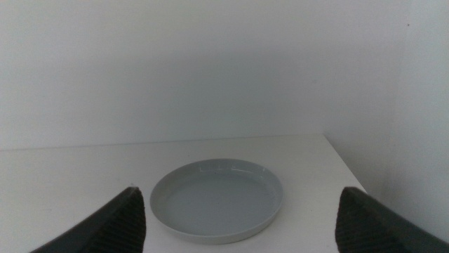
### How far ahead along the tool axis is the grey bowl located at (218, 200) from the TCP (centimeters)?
28.9 centimeters

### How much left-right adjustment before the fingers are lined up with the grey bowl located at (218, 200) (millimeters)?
17 millimeters left

